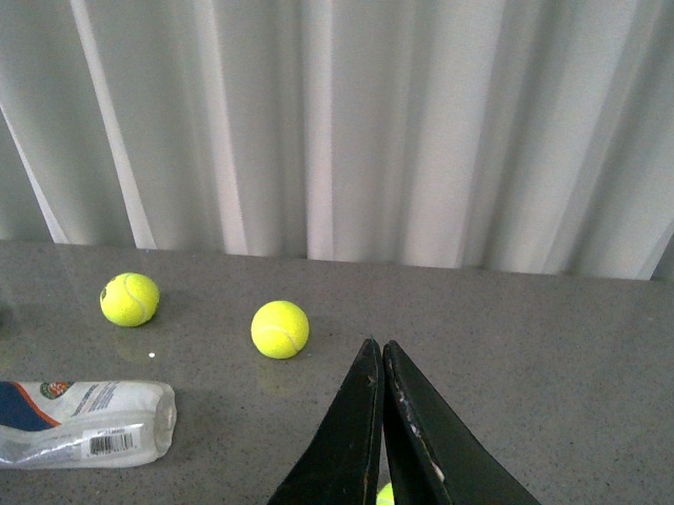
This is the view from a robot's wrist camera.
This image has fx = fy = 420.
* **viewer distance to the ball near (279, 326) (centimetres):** 47
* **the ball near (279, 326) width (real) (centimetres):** 7
